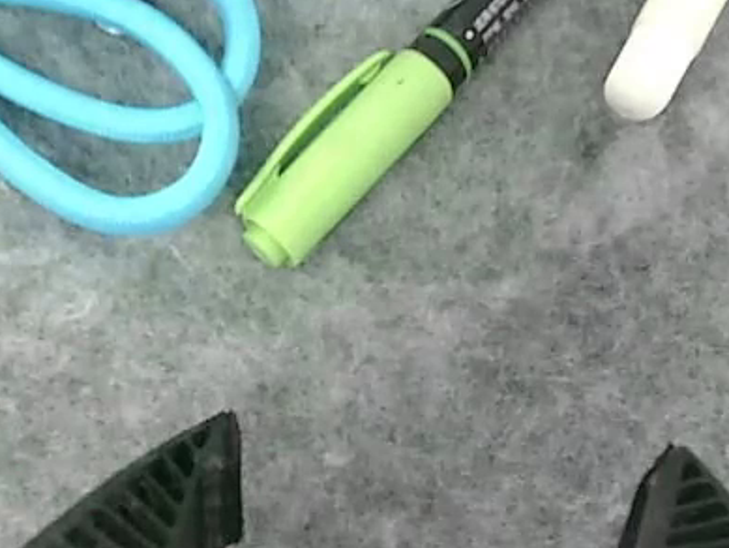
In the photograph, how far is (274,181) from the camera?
0.131 metres

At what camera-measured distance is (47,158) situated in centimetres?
12.9

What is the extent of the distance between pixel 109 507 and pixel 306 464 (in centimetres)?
3.9

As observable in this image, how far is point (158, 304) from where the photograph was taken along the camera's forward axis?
13.1cm

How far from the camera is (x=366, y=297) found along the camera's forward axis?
13.9cm

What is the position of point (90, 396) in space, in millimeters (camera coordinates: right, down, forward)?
(-42, 19, 128)

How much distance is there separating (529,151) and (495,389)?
0.135 ft

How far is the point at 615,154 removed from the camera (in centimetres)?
15.2

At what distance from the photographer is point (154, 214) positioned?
0.123 metres

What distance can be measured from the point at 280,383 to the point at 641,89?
0.077 m

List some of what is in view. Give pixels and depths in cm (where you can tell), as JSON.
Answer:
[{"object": "looped turquoise cord", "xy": [64, 102]}, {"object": "lime-green cap", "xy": [353, 149], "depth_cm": 13.2}]

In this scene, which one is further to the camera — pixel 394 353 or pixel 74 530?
pixel 394 353

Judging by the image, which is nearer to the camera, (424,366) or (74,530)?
(74,530)

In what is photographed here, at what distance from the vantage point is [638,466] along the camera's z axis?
0.482ft

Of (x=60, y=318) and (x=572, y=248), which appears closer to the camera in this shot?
(x=60, y=318)

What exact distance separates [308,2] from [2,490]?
3.60 inches

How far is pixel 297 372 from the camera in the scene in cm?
13.5

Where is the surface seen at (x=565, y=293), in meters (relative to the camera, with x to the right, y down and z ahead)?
(0.034, 0.003, 0.147)
